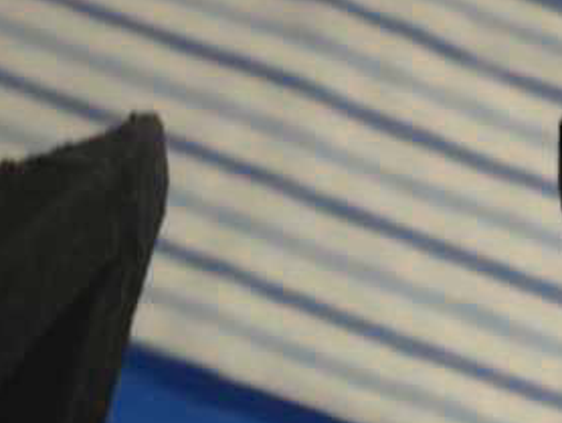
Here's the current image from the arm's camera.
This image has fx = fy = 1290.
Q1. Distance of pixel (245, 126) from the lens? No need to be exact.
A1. 13 in.

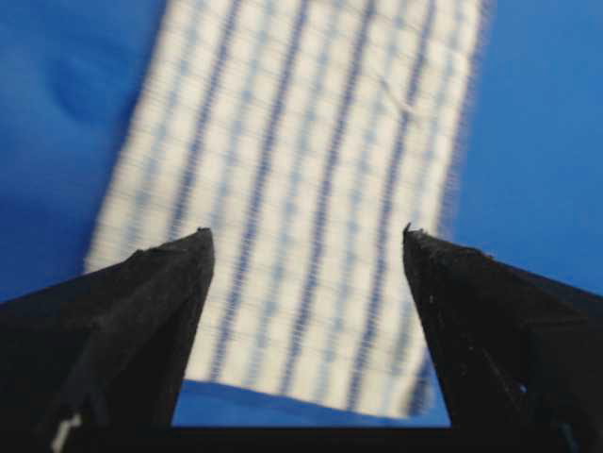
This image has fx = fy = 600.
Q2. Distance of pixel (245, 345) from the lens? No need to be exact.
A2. 9 in.

